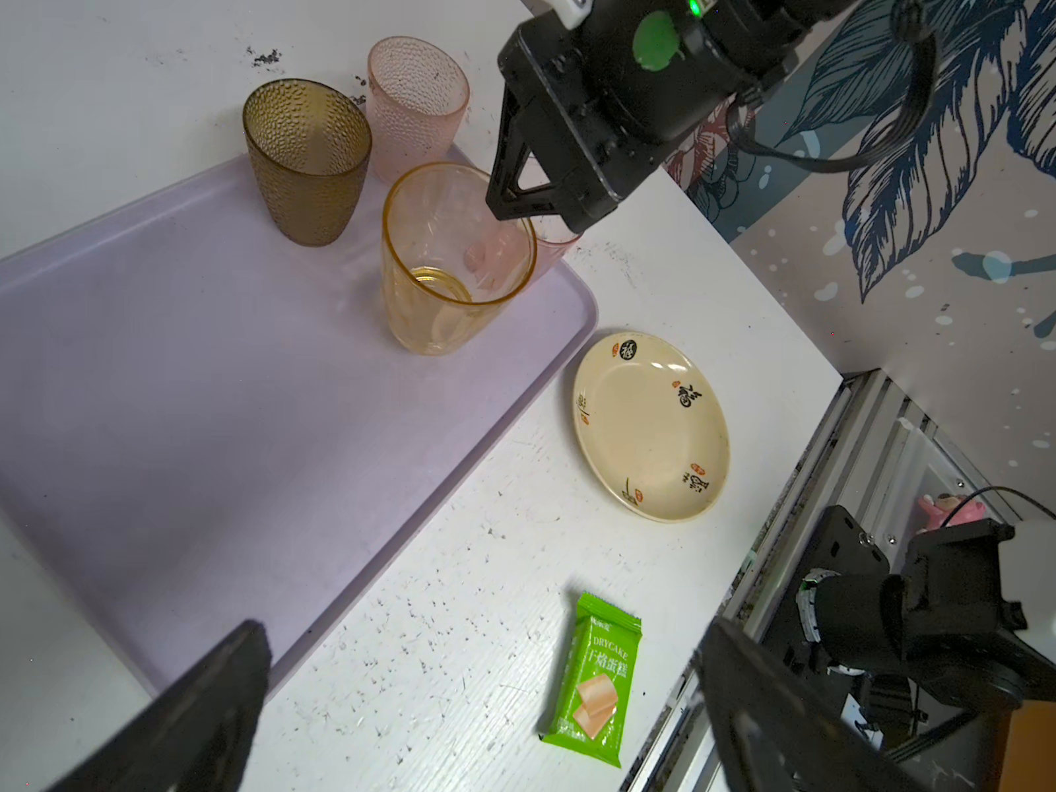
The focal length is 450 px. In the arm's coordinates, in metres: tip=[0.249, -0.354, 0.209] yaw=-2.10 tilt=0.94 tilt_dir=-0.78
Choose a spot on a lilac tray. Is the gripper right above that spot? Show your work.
Lilac tray: at (166, 383)
Going straight down, the gripper lands at: (369, 620)
Offset right in the picture: about -0.132 m
Offset up in the picture: about 0.121 m
Picture right, in the arm's axes = (cos(yaw), sin(yaw)) = (cos(-2.10), sin(-2.10)) = (-0.505, -0.863)
Picture up, in the arm's axes = (-sin(yaw), cos(yaw)) = (0.863, -0.505)
Move = offset right * picture right + offset up * picture up = -0.132 * (-0.505, -0.863) + 0.121 * (0.863, -0.505) = (0.171, 0.053) m
Goal = tip + move = (0.249, -0.354) + (0.171, 0.053) = (0.420, -0.301) m
Length of the move = sqrt(0.171^2 + 0.053^2) = 0.179 m
Lined up (within 0.02 m)? 0.179 >= 0.02, so no
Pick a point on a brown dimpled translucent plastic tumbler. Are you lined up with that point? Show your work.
Brown dimpled translucent plastic tumbler: at (307, 130)
Going straight down, the gripper lands at: (369, 620)
Offset right in the picture: about -0.077 m
Offset up in the picture: about 0.286 m
Picture right, in the arm's axes = (cos(yaw), sin(yaw)) = (cos(-2.10), sin(-2.10)) = (-0.505, -0.863)
Picture up, in the arm's axes = (-sin(yaw), cos(yaw)) = (0.863, -0.505)
Move = offset right * picture right + offset up * picture up = -0.077 * (-0.505, -0.863) + 0.286 * (0.863, -0.505) = (0.286, -0.078) m
Goal = tip + move = (0.249, -0.354) + (0.286, -0.078) = (0.535, -0.432) m
Length of the move = sqrt(0.286^2 + (-0.078)^2) = 0.296 m
Lined up (within 0.02 m)? 0.296 >= 0.02, so no
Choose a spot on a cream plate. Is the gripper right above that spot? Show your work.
Cream plate: at (651, 427)
Going straight down, the gripper lands at: (369, 620)
Offset right in the picture: about 0.220 m
Offset up in the picture: about 0.135 m
Picture right, in the arm's axes = (cos(yaw), sin(yaw)) = (cos(-2.10), sin(-2.10)) = (-0.505, -0.863)
Picture up, in the arm's axes = (-sin(yaw), cos(yaw)) = (0.863, -0.505)
Move = offset right * picture right + offset up * picture up = 0.220 * (-0.505, -0.863) + 0.135 * (0.863, -0.505) = (0.005, -0.258) m
Goal = tip + move = (0.249, -0.354) + (0.005, -0.258) = (0.254, -0.612) m
Length of the move = sqrt(0.005^2 + (-0.258)^2) = 0.258 m
Lined up (within 0.02 m)? 0.258 >= 0.02, so no
